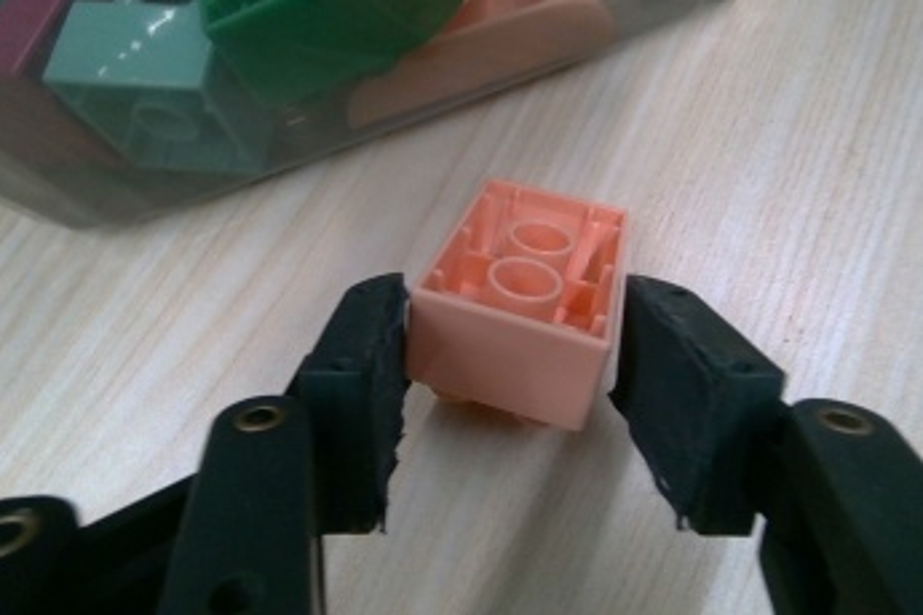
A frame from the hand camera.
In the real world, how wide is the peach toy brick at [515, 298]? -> The peach toy brick at [515, 298]: about 0.030 metres.
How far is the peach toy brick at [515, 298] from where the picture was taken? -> 0.086 metres.
